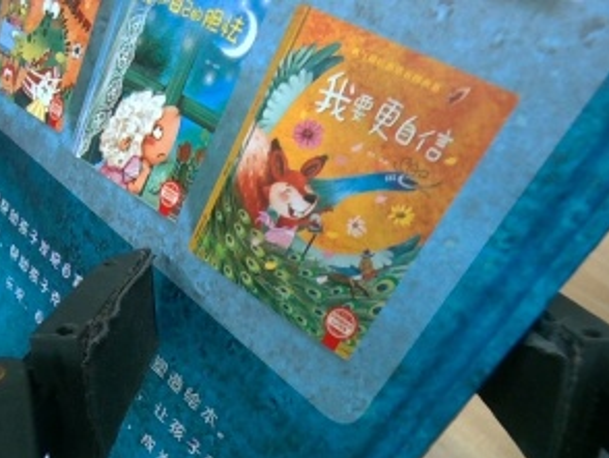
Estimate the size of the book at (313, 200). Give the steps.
Actual span ≈ 5.8 cm
Edges: (254, 293), (412, 49)
Span in the image = √((412 − 254)² + (293 − 49)²) = 291 px
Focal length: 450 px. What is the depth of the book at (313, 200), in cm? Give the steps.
Depth = focal length × actual span ÷ span in the image = 450 × 5.8 ÷ 291 = 9.0 cm
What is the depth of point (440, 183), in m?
0.069
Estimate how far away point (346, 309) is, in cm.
8.3
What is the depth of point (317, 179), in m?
0.093
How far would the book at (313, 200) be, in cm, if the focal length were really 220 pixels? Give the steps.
Depth = focal length × actual span ÷ span in the image = 220 × 5.8 ÷ 291 = 4.4 cm
